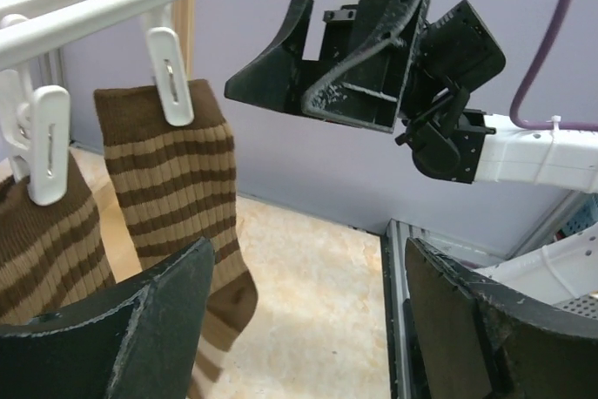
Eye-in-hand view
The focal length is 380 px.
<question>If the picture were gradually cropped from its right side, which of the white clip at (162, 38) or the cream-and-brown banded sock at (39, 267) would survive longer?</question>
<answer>the cream-and-brown banded sock</answer>
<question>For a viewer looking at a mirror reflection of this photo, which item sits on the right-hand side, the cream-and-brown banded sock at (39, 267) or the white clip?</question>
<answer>the cream-and-brown banded sock</answer>
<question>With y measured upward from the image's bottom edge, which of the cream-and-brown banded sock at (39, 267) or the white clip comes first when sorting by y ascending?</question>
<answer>the cream-and-brown banded sock</answer>
